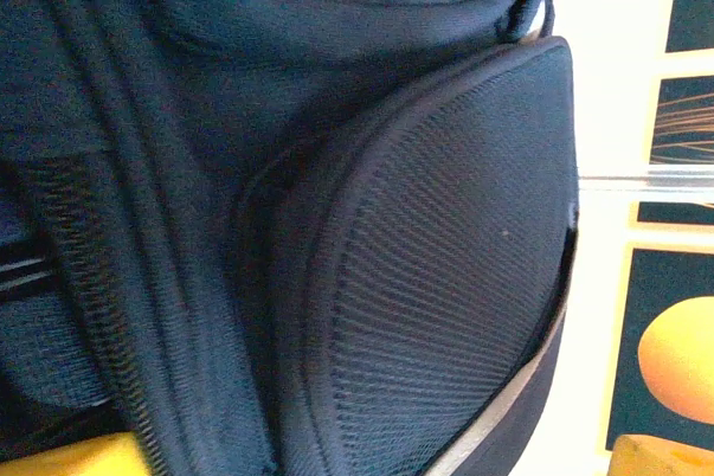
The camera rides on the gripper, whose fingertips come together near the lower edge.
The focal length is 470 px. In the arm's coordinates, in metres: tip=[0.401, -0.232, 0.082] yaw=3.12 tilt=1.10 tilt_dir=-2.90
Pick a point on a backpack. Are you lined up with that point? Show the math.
Backpack: pixel (322, 419)
Where the gripper would land, going straight down: (331, 443)
Error right in the image ≈ -0.002 m
Error up in the image ≈ 0.006 m
Image right, in the arm's axes = (cos(yaw), sin(yaw)) = (cos(3.12), sin(3.12)) = (-1.000, 0.022)
Image up, in the arm's axes = (-sin(yaw), cos(yaw)) = (-0.022, -1.000)
Move = error right × image right + error up × image up = -0.002 × (-1.000, 0.022) + 0.006 × (-0.022, -1.000) = (0.002, -0.006) m
Goal = tip + move = (0.401, -0.232) + (0.002, -0.006) = (0.403, -0.238) m
Distance to move = √(0.002² + (-0.006)²) = 0.006 m
Lined up (within 0.02 m)? 0.006 < 0.02, so yes
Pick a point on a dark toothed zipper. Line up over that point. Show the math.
Dark toothed zipper: pixel (57, 188)
Where the gripper would land, going straight down: (331, 443)
Error right in the image ≈ -0.033 m
Error up in the image ≈ 0.053 m
Image right, in the arm's axes = (cos(yaw), sin(yaw)) = (cos(3.12), sin(3.12)) = (-1.000, 0.022)
Image up, in the arm's axes = (-sin(yaw), cos(yaw)) = (-0.022, -1.000)
Move = error right × image right + error up × image up = -0.033 × (-1.000, 0.022) + 0.053 × (-0.022, -1.000) = (0.032, -0.054) m
Goal = tip + move = (0.401, -0.232) + (0.032, -0.054) = (0.433, -0.286) m
Distance to move = √(0.032² + (-0.054)²) = 0.063 m
Lined up before moving (within 0.02 m)? 0.063 ≥ 0.02, so no
